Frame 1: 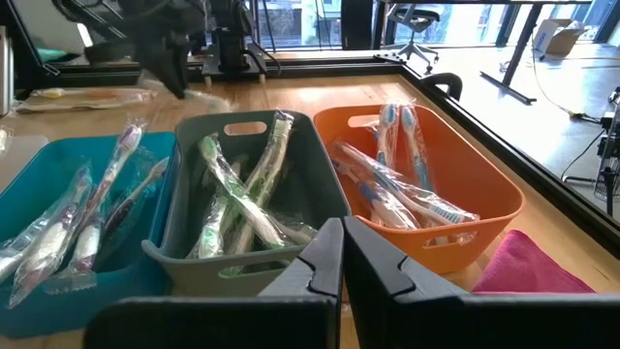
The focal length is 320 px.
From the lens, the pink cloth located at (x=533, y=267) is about 0.276m away.
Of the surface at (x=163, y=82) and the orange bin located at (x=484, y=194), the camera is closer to the orange bin located at (x=484, y=194).
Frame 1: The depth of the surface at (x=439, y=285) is 0.061m.
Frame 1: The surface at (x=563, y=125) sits 2.430m from the camera.
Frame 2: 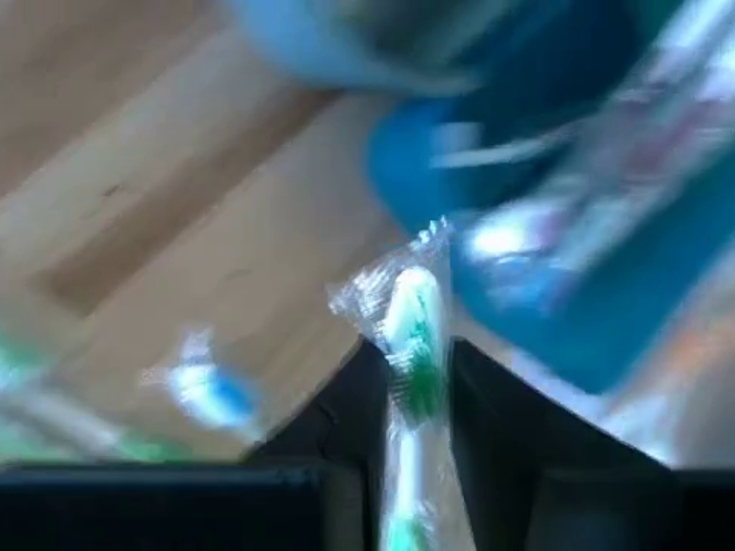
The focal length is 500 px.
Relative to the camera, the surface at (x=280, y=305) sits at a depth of 0.197m.
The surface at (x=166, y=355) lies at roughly 0.182m from the camera.
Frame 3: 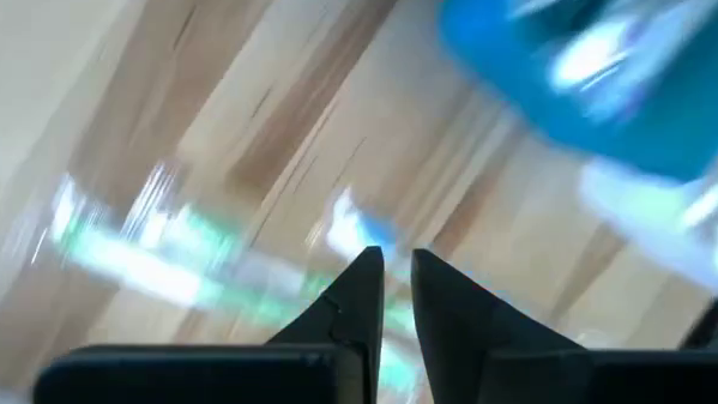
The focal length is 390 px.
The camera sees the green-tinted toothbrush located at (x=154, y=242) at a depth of 0.171m.
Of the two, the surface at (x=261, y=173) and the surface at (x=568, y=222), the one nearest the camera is the surface at (x=261, y=173).
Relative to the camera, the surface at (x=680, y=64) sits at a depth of 0.195m.
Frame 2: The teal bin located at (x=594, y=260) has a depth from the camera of 0.221m.
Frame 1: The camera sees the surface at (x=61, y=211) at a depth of 0.252m.
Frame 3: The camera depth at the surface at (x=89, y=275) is 0.168m.
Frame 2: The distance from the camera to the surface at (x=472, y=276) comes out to 0.193m.
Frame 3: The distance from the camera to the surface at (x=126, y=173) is 0.163m.
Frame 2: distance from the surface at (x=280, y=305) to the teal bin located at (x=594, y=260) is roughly 0.139m
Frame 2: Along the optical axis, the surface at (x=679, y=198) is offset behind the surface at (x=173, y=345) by 0.043m.
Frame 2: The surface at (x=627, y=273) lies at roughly 0.217m from the camera.
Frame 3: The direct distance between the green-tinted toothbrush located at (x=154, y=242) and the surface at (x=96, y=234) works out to 0.023m.
